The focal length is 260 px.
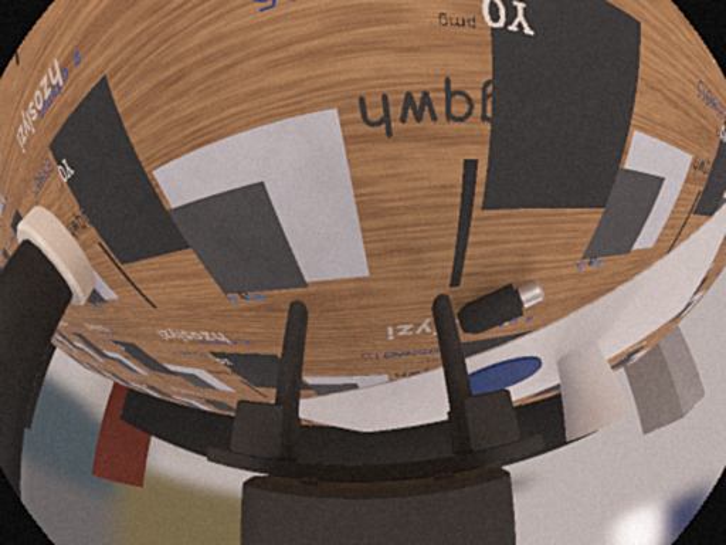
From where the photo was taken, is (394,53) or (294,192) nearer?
(394,53)

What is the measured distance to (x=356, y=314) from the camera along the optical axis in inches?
5.48

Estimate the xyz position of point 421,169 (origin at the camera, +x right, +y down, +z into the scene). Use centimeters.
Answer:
(1.9, -3.4, 7.9)

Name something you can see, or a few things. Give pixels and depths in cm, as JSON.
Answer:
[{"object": "cup", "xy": [589, 391], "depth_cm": 15.8}, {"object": "coaster", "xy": [502, 371], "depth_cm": 20.5}, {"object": "plug", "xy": [498, 307], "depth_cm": 11.3}]

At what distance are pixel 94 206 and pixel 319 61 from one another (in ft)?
0.445

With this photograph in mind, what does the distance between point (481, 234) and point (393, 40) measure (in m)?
0.079

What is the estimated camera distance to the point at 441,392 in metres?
0.253

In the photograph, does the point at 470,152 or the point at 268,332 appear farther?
the point at 268,332

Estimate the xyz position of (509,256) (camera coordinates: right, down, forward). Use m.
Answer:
(0.069, -0.008, 0.106)

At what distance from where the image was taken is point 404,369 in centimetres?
20.0

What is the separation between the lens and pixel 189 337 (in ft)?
0.566

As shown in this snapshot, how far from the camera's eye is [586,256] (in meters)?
0.104

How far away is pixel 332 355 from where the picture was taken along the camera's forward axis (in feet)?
0.589

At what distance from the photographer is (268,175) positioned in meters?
0.080

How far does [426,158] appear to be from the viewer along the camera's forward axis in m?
0.075

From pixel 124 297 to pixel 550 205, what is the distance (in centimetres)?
27.4

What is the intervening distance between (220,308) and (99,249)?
0.096 m

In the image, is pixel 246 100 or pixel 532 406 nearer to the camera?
pixel 246 100
